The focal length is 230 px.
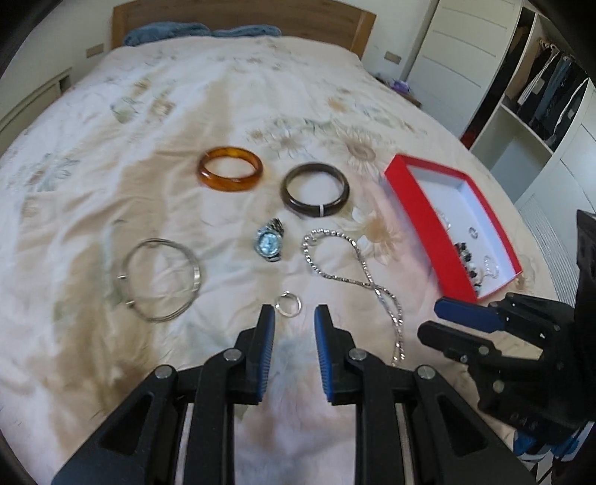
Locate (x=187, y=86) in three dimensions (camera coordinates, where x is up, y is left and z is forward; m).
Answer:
(0.369, 0.240, 0.372)

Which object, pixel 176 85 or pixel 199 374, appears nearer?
pixel 199 374

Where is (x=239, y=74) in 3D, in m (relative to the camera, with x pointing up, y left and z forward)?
(0.464, 0.146, 0.455)

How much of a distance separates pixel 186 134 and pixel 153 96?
10.34 inches

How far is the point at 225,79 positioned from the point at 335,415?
0.603m

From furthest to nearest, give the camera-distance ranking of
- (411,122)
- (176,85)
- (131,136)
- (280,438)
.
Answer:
(411,122), (176,85), (131,136), (280,438)

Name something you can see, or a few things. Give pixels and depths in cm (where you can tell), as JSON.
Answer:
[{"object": "small ring", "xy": [287, 304]}, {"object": "open wardrobe", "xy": [540, 93]}, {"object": "red box", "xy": [417, 209], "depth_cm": 23.2}, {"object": "thin silver wire bangle", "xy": [160, 279]}, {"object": "silver chain necklace", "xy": [357, 276]}, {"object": "amber bangle", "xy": [230, 169]}]

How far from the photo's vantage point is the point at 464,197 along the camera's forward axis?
330 millimetres

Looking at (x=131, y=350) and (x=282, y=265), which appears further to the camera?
(x=282, y=265)

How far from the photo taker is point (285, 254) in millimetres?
199

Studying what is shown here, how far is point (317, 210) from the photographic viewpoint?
0.223m

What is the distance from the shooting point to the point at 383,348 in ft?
0.546

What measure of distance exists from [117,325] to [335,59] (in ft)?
4.535

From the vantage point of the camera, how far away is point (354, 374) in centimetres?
7.3

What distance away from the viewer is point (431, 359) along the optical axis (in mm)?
165

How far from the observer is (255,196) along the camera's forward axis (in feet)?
0.740

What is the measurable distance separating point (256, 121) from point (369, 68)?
1.836 meters

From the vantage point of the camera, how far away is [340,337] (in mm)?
92
